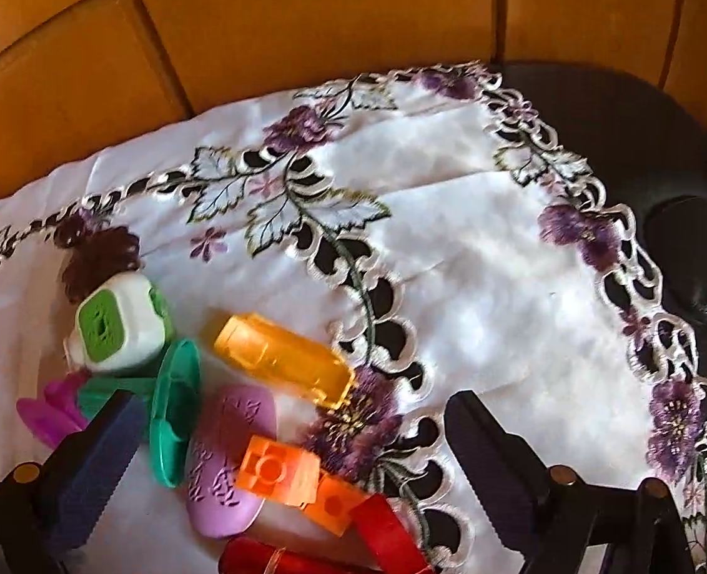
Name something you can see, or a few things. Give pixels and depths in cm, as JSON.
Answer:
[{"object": "orange brick", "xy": [280, 473], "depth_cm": 11.4}, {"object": "embroidered cloth", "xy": [458, 245], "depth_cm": 22.4}, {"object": "yellow block", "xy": [283, 361], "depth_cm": 17.6}, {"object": "teal spool", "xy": [174, 411], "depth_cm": 15.7}, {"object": "cube", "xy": [118, 323], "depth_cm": 16.7}]

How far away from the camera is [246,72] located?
358 millimetres

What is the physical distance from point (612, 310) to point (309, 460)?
0.621 ft

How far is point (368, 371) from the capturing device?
0.189m

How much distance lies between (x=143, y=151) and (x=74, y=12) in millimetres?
182

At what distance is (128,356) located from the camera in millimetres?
166

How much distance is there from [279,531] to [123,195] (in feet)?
0.942

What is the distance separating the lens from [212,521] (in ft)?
0.436

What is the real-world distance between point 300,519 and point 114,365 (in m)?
0.120

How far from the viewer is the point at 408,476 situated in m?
0.158

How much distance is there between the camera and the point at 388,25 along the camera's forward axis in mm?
345

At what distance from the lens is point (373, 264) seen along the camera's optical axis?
22.3cm

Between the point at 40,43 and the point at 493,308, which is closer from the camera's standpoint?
the point at 493,308

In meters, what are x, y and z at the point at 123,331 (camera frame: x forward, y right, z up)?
(0.166, -0.113, -0.023)

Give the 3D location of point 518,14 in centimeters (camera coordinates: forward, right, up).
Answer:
(34.3, 21.3, 31.7)

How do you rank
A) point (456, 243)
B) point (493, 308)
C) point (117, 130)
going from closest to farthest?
point (493, 308)
point (456, 243)
point (117, 130)

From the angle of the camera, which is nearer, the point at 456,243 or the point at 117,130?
the point at 456,243

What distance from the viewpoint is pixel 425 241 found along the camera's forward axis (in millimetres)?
228
